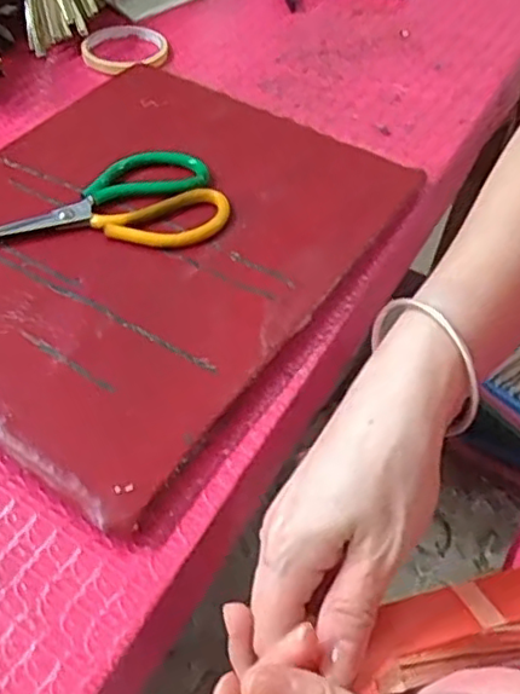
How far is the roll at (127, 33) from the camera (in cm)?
75.4
